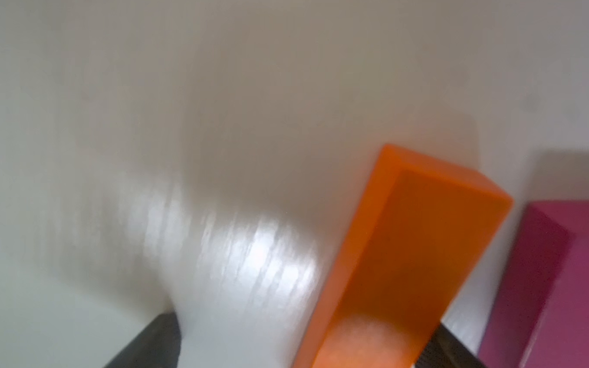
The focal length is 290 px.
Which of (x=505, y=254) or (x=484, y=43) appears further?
(x=505, y=254)

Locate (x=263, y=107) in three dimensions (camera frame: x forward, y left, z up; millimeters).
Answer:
(69, 7, 17)

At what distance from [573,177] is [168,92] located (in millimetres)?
107

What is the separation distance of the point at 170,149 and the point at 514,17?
84 millimetres

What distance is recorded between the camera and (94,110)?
0.069 meters

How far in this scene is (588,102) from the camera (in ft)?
0.226

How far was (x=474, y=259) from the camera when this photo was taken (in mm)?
69

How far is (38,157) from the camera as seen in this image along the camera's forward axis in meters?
0.074

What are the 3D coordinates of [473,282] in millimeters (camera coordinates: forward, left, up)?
(94, -57, -29)

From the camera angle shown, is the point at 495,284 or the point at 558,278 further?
the point at 495,284

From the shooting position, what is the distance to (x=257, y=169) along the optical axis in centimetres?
7.6

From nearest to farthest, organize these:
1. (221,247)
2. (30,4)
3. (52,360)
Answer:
(30,4), (221,247), (52,360)

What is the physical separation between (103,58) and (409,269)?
0.084 metres

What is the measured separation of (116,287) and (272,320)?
0.163ft

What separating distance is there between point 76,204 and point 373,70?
0.084m

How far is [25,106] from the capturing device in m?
0.069

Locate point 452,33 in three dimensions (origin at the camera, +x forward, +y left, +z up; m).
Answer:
(0.062, -0.035, 0.031)

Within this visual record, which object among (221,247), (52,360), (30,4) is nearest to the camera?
(30,4)

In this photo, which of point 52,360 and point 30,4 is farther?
point 52,360

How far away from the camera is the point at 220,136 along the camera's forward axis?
7.2cm

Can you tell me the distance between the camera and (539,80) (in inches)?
2.62

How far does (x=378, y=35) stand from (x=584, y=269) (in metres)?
0.074

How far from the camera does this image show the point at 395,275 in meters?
0.071
